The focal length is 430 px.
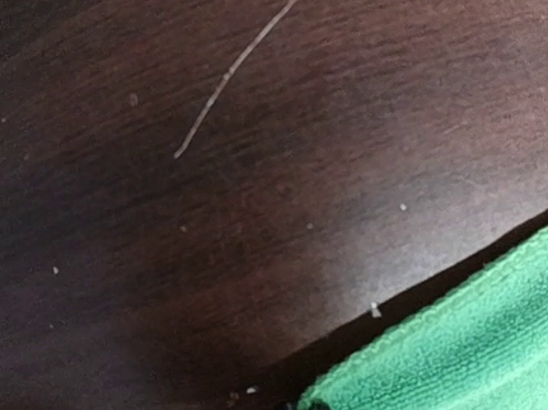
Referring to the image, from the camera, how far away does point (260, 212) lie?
0.086m

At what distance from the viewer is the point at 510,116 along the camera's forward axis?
87mm

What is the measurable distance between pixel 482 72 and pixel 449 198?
0.097 ft

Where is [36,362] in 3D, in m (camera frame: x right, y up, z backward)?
(-0.058, -0.038, -0.089)

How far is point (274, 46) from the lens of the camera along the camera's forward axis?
0.080 metres

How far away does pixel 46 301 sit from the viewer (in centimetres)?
8.6

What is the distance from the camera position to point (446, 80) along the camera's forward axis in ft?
0.276

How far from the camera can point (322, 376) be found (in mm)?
93

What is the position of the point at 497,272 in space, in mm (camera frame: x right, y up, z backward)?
(53, -16, -91)

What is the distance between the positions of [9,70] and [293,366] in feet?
0.298

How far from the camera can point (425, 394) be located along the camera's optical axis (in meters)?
0.094

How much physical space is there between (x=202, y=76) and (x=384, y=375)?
3.05 inches

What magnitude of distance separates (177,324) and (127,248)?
2.0cm

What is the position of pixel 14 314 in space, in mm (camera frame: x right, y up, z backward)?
(-61, -26, -86)

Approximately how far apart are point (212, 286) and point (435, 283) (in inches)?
1.97

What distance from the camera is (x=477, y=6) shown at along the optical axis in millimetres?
82

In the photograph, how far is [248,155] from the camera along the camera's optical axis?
3.31 inches

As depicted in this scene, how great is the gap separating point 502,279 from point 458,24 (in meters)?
0.061
